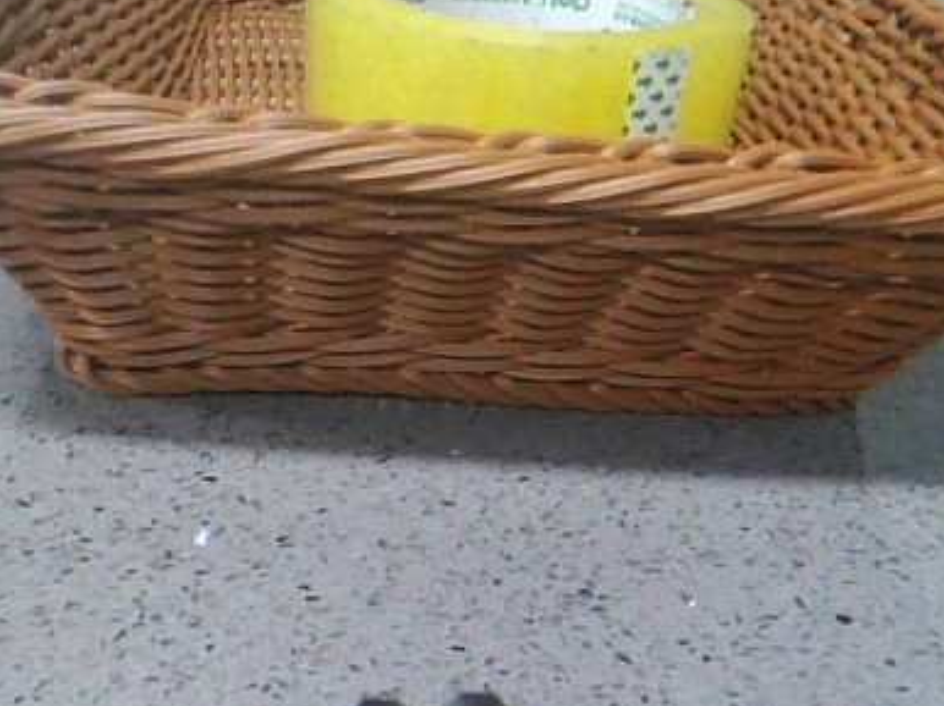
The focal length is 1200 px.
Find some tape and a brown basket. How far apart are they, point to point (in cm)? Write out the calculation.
Tape: pixel (590, 47), depth: about 25.5 cm
Brown basket: pixel (206, 235), depth: about 20.9 cm
Difference across the image: about 8.8 cm
Depth difference = 25.5 - 20.9 = 4.6 cm
Distance = sqrt(difference across the image^2 + depth difference^2) = sqrt(8.8^2 + 4.6^2) = 9.9 cm
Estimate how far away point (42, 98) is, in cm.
19.2
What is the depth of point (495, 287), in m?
0.22
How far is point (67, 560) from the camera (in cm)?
20.6
